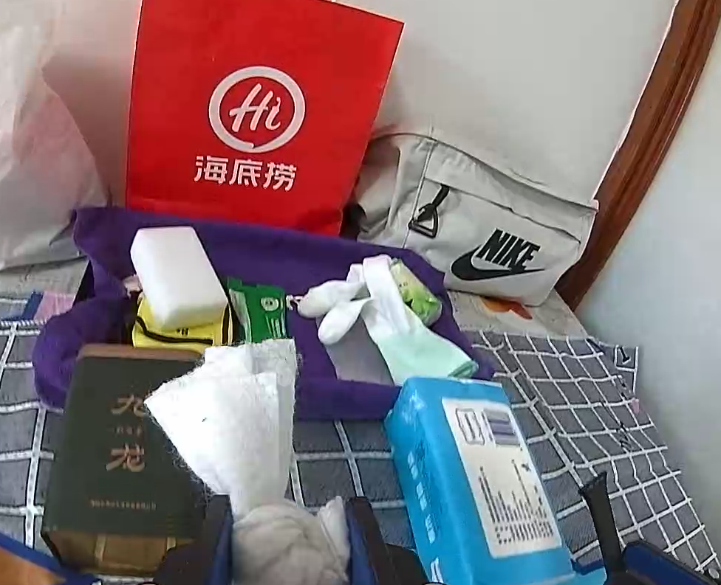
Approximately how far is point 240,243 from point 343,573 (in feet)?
1.255

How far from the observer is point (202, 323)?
32.1 centimetres

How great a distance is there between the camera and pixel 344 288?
1.277ft

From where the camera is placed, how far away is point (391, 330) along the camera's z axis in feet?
1.228

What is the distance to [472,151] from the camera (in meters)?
0.484

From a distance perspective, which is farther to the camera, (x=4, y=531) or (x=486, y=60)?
(x=486, y=60)

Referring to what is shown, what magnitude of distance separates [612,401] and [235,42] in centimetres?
56.5

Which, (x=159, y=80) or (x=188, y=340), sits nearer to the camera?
(x=188, y=340)

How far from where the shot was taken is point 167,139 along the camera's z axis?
1.227 ft

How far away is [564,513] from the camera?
326 mm

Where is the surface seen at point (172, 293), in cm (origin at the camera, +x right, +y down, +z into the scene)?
(-13.0, -0.2, 29.9)

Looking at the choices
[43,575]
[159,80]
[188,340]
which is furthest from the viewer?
[159,80]

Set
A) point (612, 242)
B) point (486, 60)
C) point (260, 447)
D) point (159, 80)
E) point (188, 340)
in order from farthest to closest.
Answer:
point (612, 242) > point (486, 60) > point (159, 80) > point (188, 340) > point (260, 447)

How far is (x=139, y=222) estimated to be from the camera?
0.398 m

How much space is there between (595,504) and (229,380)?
15.0 centimetres

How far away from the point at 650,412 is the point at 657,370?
0.223 ft

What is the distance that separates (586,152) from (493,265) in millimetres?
333

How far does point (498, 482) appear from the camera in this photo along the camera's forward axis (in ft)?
0.842

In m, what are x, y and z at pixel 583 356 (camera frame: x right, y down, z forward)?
(0.303, 0.070, 0.558)

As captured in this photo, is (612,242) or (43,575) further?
(612,242)

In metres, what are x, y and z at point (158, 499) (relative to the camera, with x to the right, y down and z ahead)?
(-0.089, 0.090, 0.171)

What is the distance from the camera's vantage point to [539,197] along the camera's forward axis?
1.769 feet

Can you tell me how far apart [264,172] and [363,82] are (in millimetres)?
128
